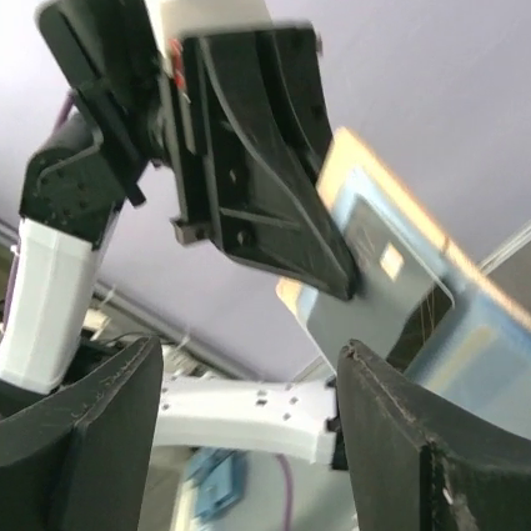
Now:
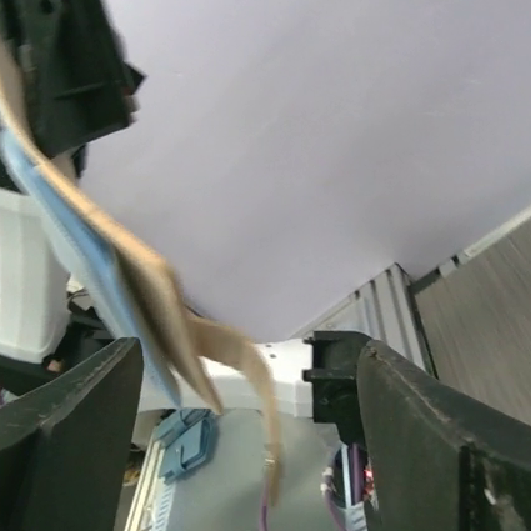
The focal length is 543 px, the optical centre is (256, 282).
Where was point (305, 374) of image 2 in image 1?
[329, 424]
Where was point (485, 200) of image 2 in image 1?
[497, 209]
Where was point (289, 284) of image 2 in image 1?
hidden
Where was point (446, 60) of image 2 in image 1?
[441, 74]
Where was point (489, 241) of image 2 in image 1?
[505, 252]
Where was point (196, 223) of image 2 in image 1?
[203, 262]
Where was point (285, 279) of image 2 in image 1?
hidden
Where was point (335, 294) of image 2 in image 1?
hidden
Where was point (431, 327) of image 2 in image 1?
hidden
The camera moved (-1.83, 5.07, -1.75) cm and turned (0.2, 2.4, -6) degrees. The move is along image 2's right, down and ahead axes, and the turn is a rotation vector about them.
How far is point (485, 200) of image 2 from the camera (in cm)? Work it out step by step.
Match in image 1: (497, 209)
Lens distortion: small
Corrected for the turn = (497, 209) rotated by (-0.2, -2.4, 6) degrees = (476, 236)
Shift in y = 236 - 200 = 36 px
Pixels from centre = 236 - 282 = -46 px
Depth = (focal length * move down - pixels from centre * move ahead) / shift = (543 * 5.07 - (-46) * (-1.75)) / 36 = (2753.01 - 80.5) / 36 = 2672.51 / 36 = 74.2 cm
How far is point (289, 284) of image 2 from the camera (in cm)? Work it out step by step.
Match in image 1: hidden, so can't triangulate
Estimated depth ≈ 84.6 cm
